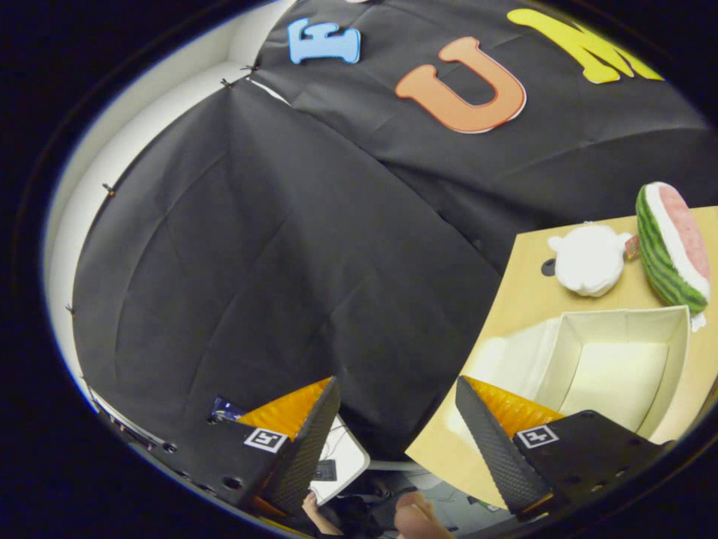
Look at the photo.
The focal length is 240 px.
How far away does the tabletop seen at (524, 292) sit from the point where this was shot? Answer in a sentence.
The tabletop seen at (524, 292) is at a depth of 20.1 inches.
dist the white plush toy seen at (590, 259) to point (307, 320)? Answer in a sentence.
Measured in 3D, the distance from the white plush toy seen at (590, 259) to point (307, 320) is 33.7 inches.
Which is closer to the camera if you compare point (452, 447) and the white plush toy seen at (590, 259)? Answer in a sentence.
Measured from the camera, the closer of point (452, 447) and the white plush toy seen at (590, 259) is the white plush toy seen at (590, 259).
